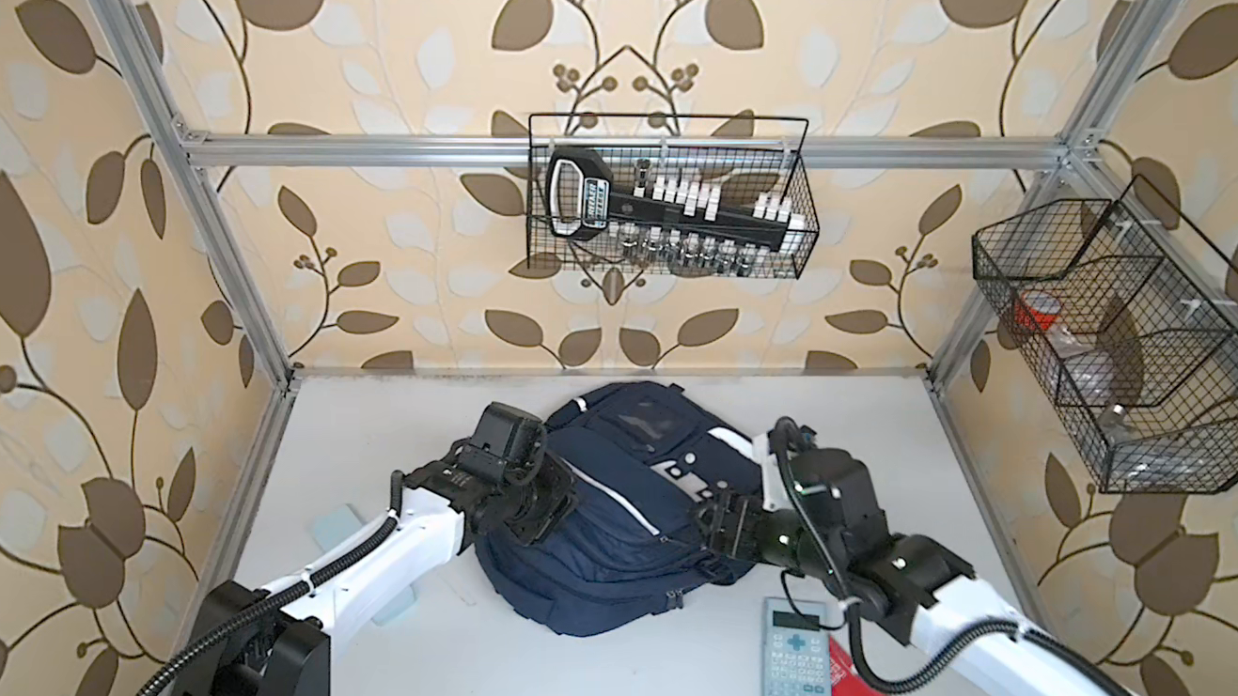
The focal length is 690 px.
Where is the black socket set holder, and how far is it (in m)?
(583, 198), 0.876 m
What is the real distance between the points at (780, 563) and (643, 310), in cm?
59.3
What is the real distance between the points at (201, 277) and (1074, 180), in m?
1.248
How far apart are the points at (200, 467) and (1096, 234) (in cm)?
124.1
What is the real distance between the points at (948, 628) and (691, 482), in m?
0.487
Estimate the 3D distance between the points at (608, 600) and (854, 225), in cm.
67.3
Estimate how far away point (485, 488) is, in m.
0.638
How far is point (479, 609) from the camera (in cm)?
94.2
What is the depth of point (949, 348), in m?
1.200
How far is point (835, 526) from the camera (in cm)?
60.4
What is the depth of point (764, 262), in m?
0.894
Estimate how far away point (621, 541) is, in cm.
83.7
